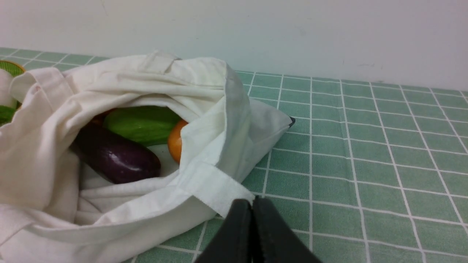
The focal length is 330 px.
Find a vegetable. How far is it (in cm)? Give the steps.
Position in the image: (119, 158)
Edge pixels: (74, 139), (156, 177)
Span in the image = sqrt((156 - 74)^2 + (177 - 139)^2) = 90 px
Real span: about 8.5 cm
Depth = focal length * real span / span in the image = 330 * 8.5 / 90 = 31.2 cm
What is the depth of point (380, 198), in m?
0.336
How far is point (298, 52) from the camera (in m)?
0.527
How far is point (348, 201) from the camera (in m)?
0.333
